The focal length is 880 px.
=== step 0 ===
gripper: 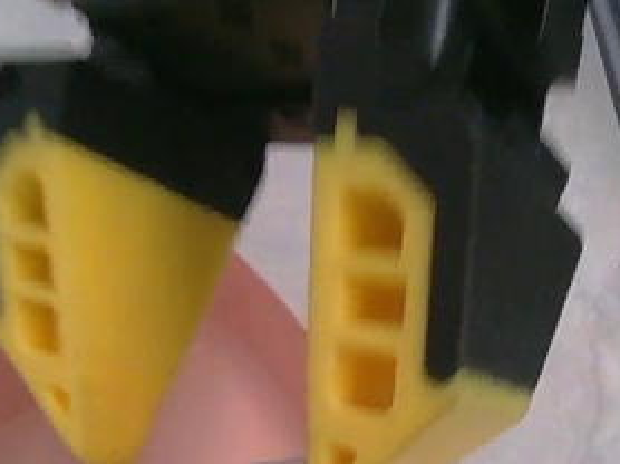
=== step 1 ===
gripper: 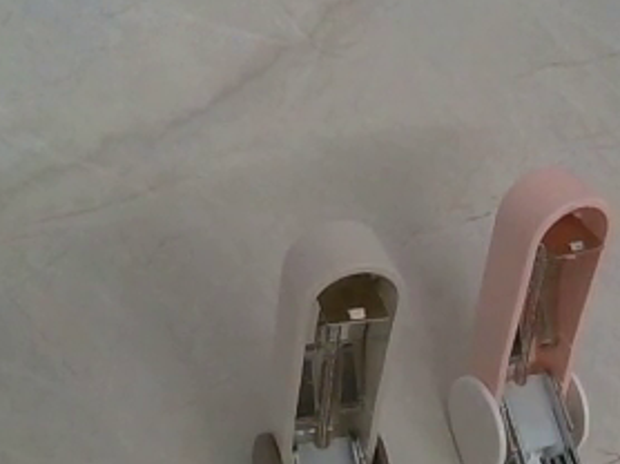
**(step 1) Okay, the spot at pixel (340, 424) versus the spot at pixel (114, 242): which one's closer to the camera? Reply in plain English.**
Looks like the spot at pixel (340, 424).

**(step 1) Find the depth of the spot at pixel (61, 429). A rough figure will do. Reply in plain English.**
21 centimetres.

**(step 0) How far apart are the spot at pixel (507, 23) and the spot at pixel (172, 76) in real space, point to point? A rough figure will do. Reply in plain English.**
~7 centimetres

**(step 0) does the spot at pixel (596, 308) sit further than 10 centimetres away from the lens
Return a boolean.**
True

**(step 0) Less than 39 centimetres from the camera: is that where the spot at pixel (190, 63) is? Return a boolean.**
True

